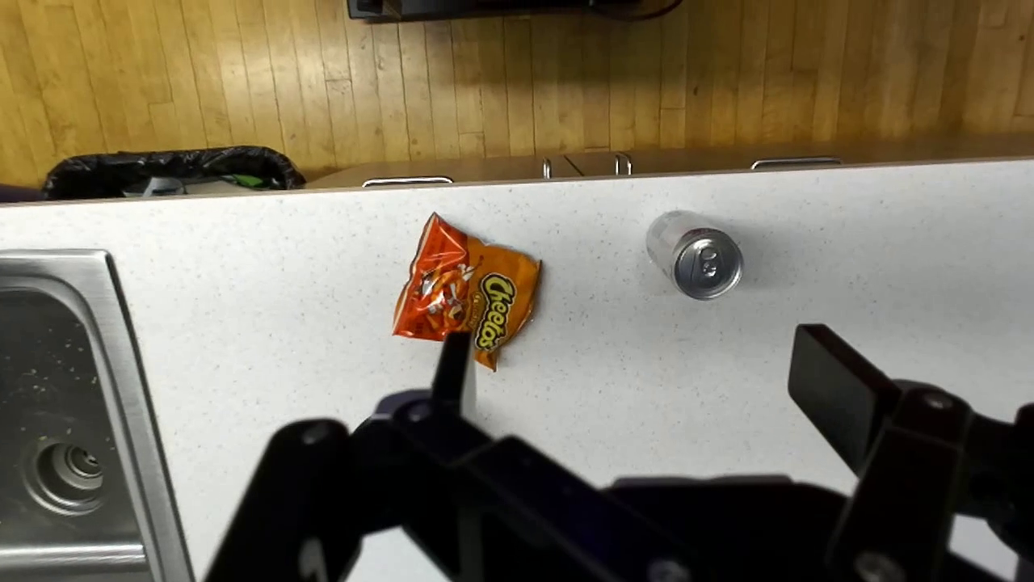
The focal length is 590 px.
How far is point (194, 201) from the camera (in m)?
0.538
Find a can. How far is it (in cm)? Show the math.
Position in the image: (695, 251)
Edge pixels: (669, 278), (718, 229)
Size in pixels = sqrt((718 - 669)**2 + (278 - 229)**2) = 69 px
Actual size ~ 5.5 cm
Distance = focal length * actual size / size in pixels = 590 * 5.5 / 69 = 47.0 cm
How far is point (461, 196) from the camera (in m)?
0.544
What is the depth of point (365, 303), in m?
0.569
